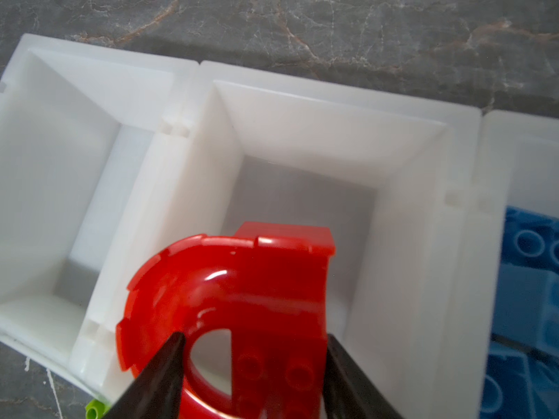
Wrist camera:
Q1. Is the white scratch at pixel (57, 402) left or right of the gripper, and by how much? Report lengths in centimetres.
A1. 14.7 centimetres to the left

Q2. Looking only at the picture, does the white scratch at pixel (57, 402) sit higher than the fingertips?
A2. no

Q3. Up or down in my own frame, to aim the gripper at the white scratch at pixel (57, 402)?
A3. down

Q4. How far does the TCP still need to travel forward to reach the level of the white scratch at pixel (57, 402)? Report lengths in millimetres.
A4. about 36 millimetres

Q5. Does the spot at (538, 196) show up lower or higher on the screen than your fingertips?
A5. higher

